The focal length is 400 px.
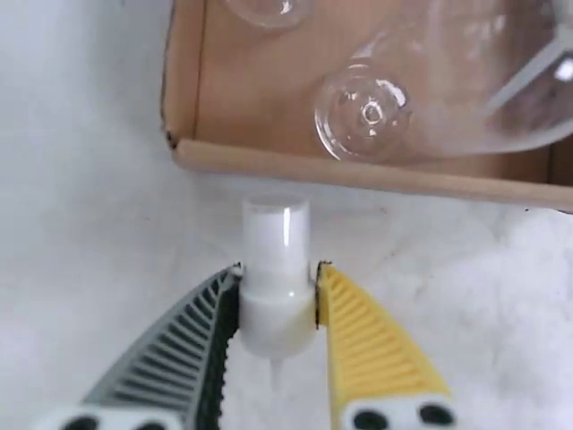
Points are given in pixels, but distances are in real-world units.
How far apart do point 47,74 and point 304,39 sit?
0.098 m

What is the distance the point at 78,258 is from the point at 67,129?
0.157 feet

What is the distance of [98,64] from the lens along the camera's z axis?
0.152m

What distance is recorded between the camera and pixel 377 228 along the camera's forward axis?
167mm

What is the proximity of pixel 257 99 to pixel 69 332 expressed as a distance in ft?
0.371

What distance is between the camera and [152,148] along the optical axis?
0.508 feet

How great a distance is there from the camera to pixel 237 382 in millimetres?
159

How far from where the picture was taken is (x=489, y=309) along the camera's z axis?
17.2 cm

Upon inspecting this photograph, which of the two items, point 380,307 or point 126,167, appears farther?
point 126,167

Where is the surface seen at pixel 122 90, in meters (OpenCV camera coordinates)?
(-0.062, -0.047, 0.153)

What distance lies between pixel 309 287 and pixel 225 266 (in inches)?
1.96

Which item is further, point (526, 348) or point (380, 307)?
point (526, 348)

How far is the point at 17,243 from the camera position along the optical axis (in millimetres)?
148

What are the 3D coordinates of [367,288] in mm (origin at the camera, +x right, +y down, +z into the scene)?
(33, 29, 167)

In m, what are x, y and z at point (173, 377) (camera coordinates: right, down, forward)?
(-0.024, 0.034, 0.086)

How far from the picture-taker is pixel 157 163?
155 millimetres

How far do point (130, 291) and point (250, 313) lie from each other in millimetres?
61

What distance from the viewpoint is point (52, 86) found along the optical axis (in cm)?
14.9

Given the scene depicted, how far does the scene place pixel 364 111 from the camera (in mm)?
167

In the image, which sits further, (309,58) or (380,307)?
(309,58)

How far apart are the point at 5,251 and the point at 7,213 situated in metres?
0.014
